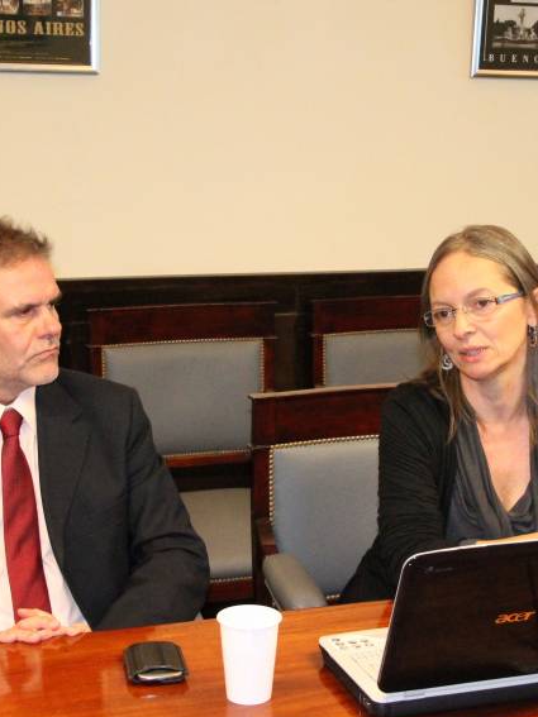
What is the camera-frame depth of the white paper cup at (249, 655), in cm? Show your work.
Edge pixels: (249, 604), (249, 706)
Real size across the line of sight ~ 14.0 cm
Size in pixels = 706 - 604 = 102 px
Focal length ~ 1110 px
Depth = focal length * real size / size in pixels = 1110 * 14.0 / 102 = 152.4 cm
